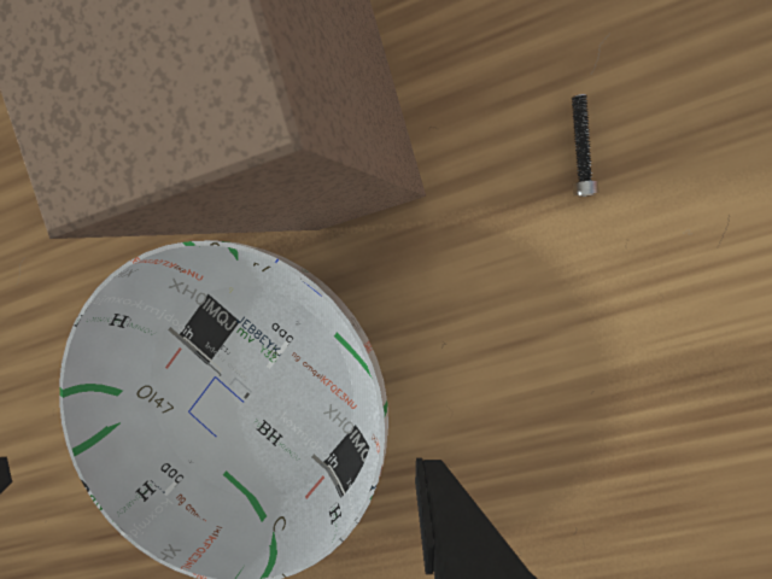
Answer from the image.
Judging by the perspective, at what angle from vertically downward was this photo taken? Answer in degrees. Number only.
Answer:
14
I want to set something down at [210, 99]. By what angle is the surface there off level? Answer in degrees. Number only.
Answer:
0
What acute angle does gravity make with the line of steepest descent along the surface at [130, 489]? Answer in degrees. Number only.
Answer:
24
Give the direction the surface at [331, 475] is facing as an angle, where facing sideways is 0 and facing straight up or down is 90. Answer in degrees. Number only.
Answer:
58
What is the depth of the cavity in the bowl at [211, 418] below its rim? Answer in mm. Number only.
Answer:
21
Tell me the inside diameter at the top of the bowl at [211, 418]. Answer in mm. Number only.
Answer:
91
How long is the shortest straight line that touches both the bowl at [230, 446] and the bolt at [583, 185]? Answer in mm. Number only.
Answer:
64
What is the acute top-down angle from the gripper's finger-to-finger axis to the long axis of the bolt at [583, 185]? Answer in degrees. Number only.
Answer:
83
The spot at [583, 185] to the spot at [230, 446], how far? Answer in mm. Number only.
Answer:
126
